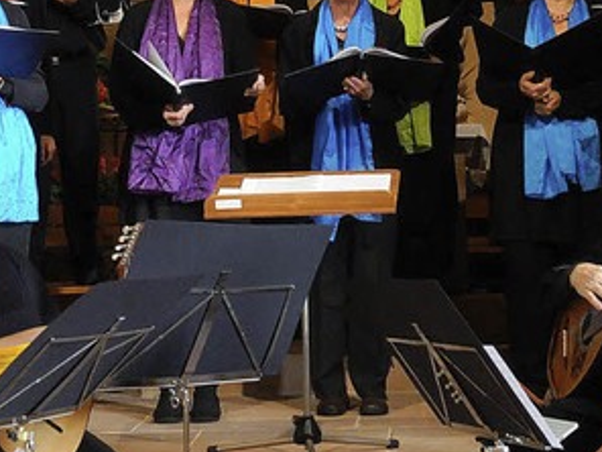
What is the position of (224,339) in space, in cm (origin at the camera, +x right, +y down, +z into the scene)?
(-19, 28, 408)

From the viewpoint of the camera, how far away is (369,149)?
587 cm

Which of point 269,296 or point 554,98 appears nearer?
point 269,296

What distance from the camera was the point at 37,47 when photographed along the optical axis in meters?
5.42

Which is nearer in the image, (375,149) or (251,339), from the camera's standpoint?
(251,339)

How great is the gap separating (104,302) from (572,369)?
4.98 ft

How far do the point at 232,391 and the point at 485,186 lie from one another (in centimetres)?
237

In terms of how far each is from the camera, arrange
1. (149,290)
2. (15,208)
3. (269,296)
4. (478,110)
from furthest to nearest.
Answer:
(478,110)
(15,208)
(269,296)
(149,290)

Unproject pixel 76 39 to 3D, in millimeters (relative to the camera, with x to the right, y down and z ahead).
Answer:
(-897, -742, 6609)

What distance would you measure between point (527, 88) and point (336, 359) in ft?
3.74

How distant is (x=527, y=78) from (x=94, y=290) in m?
2.79

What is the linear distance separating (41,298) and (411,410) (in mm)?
2002

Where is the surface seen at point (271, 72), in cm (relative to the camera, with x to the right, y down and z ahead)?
(-11, -57, 612)

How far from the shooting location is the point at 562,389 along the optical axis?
4.38 m

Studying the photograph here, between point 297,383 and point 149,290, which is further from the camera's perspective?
point 297,383

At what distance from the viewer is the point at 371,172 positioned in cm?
520

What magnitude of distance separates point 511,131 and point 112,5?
1731mm

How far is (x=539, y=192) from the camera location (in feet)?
18.9

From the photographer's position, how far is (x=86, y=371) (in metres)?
3.46

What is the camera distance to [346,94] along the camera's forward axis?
5.84 metres

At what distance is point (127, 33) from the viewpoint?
5909 mm

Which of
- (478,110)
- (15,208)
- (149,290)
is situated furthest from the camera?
(478,110)

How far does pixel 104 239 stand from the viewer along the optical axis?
8338mm
